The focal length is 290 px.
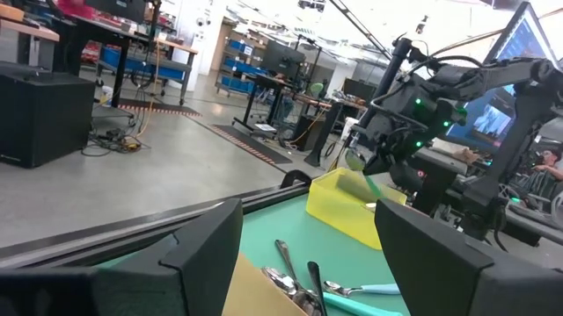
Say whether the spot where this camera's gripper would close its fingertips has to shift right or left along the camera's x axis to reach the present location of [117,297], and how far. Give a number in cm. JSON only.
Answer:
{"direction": "left", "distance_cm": 3.4}

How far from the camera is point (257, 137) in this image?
4.526m

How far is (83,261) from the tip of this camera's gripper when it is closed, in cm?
29.6

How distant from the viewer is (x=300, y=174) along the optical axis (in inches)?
28.23

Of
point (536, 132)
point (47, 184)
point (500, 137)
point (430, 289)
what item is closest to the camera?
point (430, 289)

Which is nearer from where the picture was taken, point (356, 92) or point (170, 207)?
point (170, 207)

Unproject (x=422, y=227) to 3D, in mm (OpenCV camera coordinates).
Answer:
(39, 19, 79)

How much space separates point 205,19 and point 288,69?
2181 mm

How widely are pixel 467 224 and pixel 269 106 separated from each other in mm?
4857

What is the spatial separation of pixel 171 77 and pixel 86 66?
123.2cm

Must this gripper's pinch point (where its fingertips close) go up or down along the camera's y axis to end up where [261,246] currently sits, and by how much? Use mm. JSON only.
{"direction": "down", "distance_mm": 111}

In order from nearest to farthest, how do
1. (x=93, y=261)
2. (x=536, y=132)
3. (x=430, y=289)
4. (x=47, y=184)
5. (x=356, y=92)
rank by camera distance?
(x=430, y=289) < (x=93, y=261) < (x=536, y=132) < (x=47, y=184) < (x=356, y=92)

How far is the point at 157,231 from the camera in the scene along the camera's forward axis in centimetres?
36.2

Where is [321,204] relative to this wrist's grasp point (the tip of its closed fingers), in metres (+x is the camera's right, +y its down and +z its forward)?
(0.065, 0.067, 0.462)

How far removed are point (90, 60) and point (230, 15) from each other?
313.3cm

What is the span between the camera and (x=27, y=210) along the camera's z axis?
5.020 feet

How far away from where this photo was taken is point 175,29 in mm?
4899

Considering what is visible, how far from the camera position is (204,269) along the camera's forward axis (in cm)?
7.1

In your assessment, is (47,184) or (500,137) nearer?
(500,137)

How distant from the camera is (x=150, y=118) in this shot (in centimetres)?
378.2

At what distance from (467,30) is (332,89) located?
2293 mm

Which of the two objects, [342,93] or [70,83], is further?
[342,93]

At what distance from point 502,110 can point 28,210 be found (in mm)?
2283

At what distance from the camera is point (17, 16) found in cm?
188.1

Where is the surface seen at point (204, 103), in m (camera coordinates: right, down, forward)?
(-1.531, -1.120, 5.488)

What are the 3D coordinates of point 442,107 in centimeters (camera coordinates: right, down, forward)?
(27.4, -9.3, 49.2)

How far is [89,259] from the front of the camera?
0.295m
